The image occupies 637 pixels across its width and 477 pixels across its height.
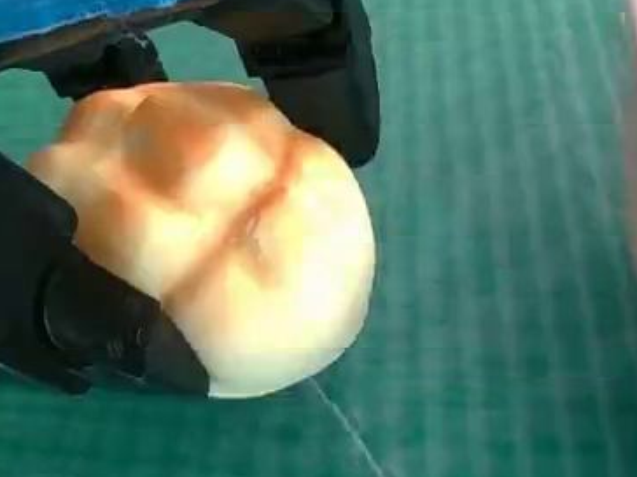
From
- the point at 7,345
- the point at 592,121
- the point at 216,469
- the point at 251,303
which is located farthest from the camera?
the point at 592,121

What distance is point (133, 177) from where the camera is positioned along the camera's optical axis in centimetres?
11.0

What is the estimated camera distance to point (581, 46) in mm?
237

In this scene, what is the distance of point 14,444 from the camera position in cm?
16.7

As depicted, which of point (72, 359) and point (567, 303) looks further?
point (567, 303)

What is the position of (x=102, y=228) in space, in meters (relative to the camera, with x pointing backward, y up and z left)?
(-0.106, 0.002, 0.034)

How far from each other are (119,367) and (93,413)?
0.085 metres

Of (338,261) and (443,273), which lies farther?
(443,273)

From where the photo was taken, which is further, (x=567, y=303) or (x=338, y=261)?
(x=567, y=303)

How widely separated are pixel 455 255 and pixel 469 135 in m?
0.045

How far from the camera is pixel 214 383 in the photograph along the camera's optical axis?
11.7 centimetres

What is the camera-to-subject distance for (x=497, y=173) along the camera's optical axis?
20.8 cm

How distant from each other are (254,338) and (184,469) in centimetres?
6.7

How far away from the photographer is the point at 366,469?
0.532ft

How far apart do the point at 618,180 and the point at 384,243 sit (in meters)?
0.070

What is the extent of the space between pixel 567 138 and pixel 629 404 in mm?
82

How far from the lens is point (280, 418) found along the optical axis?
0.169 m

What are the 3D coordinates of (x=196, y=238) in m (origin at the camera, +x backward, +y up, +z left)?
(-0.109, 0.000, 0.020)

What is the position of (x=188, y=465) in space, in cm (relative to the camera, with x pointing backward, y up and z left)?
(-16.3, -5.3, 3.1)

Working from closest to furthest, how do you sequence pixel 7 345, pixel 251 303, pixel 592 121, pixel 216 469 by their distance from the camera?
pixel 7 345, pixel 251 303, pixel 216 469, pixel 592 121

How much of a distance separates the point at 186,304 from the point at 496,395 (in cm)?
9.2

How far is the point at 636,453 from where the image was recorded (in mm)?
163

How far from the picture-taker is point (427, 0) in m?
0.254
